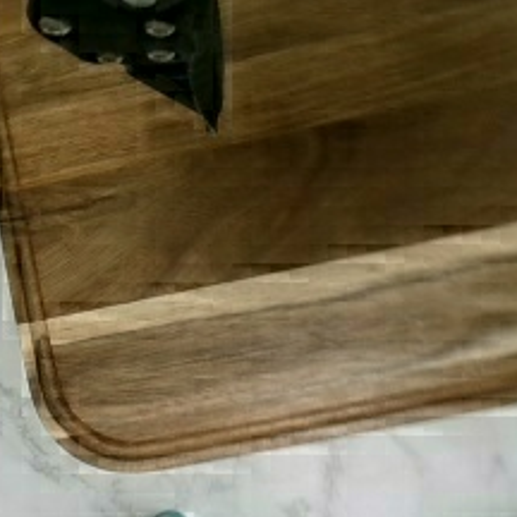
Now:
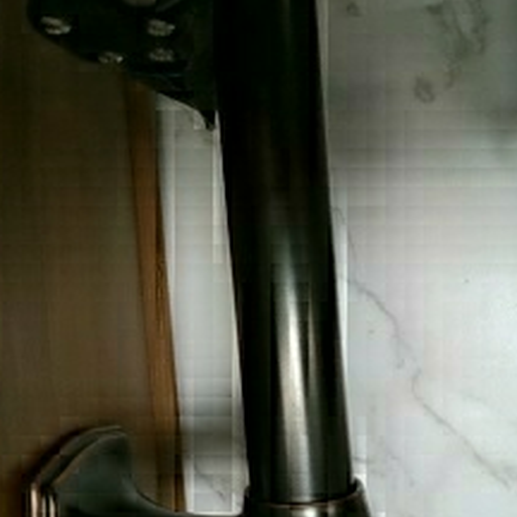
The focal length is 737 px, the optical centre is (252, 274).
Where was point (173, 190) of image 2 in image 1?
out of view
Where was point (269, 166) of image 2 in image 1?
out of view
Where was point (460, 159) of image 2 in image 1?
out of view
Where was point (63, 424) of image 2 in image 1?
out of view
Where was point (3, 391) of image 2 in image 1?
out of view
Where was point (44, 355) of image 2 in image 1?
out of view
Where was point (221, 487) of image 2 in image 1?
out of view
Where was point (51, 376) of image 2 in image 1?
out of view
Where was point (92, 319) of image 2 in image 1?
out of view
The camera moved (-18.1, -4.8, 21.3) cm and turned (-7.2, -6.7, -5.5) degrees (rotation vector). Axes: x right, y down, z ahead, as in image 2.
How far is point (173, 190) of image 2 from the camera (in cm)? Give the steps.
Same point in image 1: out of view, so can't triangulate
Depth ≈ 23.1 cm
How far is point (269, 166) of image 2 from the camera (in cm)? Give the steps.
Same point in image 1: out of view, so can't triangulate
Depth ≈ 14.4 cm
